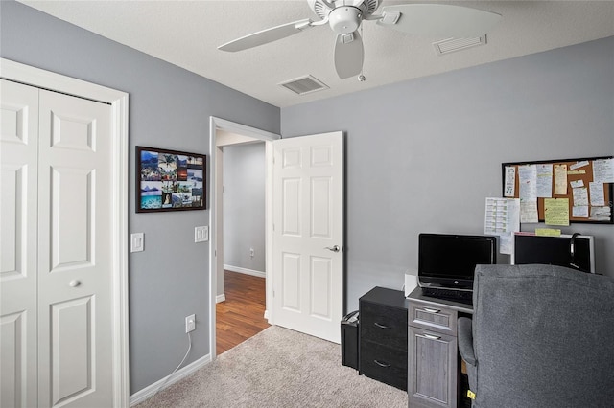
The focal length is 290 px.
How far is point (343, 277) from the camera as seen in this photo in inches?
119

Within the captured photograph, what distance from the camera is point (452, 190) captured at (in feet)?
8.27

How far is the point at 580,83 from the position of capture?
2064 millimetres

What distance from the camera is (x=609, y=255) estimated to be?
1.99 m

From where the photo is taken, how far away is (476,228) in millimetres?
2406

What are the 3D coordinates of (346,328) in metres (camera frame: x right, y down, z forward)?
(0.35, 1.10, 2.61)

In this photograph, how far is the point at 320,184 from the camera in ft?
10.0

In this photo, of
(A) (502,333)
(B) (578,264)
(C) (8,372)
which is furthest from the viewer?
(B) (578,264)

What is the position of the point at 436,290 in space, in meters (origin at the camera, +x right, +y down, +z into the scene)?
(0.97, 0.65, 2.20)

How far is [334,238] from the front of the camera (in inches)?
117

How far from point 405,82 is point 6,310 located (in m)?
3.27

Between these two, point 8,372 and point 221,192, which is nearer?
point 8,372

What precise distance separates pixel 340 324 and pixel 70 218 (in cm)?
231

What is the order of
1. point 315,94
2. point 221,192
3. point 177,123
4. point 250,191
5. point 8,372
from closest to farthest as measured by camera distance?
point 8,372 < point 177,123 < point 315,94 < point 221,192 < point 250,191

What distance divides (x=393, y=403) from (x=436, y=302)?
833mm

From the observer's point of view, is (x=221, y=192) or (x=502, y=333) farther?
(x=221, y=192)

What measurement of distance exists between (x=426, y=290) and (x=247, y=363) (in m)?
1.68

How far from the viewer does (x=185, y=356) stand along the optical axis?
246cm

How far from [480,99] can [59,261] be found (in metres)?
3.23

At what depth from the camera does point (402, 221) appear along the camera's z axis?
274 cm

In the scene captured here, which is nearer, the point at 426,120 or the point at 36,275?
the point at 36,275

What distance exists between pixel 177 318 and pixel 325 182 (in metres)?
1.82

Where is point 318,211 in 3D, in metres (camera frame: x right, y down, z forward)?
(0.13, 0.08, 3.08)
